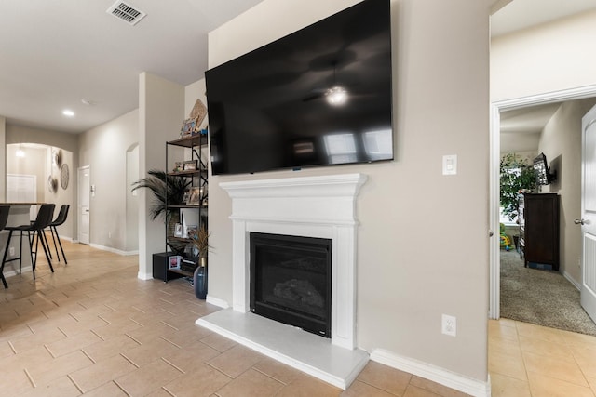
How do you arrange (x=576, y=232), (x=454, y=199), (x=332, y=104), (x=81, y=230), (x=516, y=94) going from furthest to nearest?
(x=81, y=230) → (x=576, y=232) → (x=516, y=94) → (x=332, y=104) → (x=454, y=199)

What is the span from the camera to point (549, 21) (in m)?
2.33

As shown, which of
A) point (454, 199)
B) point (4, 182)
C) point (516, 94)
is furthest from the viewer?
point (4, 182)

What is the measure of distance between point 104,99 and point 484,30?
5201 millimetres

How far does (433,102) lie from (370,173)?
1.79 ft

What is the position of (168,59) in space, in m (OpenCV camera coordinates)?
(-1.53, -1.63, 3.36)

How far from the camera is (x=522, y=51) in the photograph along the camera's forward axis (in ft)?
8.04

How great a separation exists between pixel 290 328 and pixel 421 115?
175 centimetres

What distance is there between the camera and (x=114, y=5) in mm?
2396

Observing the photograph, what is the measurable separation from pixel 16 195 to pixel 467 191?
35.5ft

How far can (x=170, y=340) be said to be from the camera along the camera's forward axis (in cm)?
208

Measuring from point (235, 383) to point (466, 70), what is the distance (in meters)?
2.16

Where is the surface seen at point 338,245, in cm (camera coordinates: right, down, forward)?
(28, 32, 194)

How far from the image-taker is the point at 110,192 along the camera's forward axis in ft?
19.0

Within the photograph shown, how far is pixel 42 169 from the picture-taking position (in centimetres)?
848

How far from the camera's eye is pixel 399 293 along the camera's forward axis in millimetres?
1754

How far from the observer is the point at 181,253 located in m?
3.86

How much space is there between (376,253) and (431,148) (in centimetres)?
72

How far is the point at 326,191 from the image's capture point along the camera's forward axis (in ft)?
6.40

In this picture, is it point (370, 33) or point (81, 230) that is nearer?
point (370, 33)

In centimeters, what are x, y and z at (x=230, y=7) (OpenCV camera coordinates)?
(-59, -166, 248)

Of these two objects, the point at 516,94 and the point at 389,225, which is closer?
the point at 389,225

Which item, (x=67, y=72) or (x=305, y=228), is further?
(x=67, y=72)
